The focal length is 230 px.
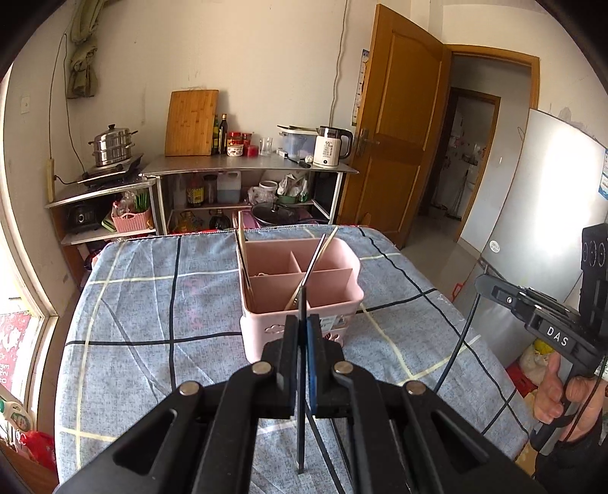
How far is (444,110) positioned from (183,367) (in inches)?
84.33

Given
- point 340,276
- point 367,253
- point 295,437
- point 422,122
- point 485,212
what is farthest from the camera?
point 485,212

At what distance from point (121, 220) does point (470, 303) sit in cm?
178.4

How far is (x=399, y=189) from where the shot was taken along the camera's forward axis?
5.397ft

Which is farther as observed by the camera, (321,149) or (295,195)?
(295,195)

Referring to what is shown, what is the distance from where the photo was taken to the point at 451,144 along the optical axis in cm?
265.2

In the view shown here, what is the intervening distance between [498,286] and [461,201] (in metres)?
4.21

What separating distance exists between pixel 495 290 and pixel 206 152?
4.977 feet

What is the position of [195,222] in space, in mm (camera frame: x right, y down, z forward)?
(-714, -261, 1469)

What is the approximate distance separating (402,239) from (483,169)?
4.896 ft

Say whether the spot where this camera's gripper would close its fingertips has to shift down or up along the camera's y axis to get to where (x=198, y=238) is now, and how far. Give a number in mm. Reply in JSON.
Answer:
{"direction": "up", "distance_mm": 89}

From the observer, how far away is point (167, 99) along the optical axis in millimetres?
1021

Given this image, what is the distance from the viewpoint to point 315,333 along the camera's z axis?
0.10 metres

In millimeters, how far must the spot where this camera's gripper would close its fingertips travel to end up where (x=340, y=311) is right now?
158

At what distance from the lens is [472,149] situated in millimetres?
2776

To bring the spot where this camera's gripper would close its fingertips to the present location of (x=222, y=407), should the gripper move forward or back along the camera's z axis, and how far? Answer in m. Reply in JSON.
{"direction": "back", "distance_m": 0.073}

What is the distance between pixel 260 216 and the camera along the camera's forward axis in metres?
1.35

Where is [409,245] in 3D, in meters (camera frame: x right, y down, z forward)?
(1.115, -0.163, 2.216)

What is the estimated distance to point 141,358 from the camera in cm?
25.8

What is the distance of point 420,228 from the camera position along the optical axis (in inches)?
103.38

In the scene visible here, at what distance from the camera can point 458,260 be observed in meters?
2.16

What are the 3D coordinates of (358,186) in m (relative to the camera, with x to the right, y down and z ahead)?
(0.393, -0.510, 1.501)

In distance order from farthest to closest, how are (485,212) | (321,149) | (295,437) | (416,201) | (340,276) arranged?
(485,212) > (416,201) > (321,149) > (340,276) > (295,437)

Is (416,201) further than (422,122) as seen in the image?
Yes

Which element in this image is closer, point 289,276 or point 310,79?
point 289,276

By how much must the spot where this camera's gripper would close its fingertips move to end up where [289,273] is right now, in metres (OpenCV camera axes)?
(-0.015, -0.018, 0.193)

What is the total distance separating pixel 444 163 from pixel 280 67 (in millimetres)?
2806
